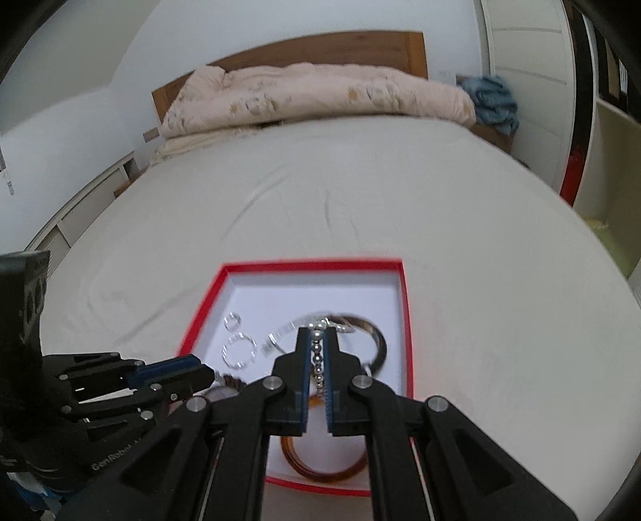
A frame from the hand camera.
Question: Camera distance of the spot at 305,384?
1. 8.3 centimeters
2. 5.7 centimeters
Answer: 1.

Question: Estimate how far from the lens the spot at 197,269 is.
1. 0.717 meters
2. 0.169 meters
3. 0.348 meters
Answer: 3.

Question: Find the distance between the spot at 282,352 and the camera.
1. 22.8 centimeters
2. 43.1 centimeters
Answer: 1.

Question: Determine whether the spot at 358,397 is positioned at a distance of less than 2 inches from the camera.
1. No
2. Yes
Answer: 1.

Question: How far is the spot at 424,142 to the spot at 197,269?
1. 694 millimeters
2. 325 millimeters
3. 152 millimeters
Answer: 1.

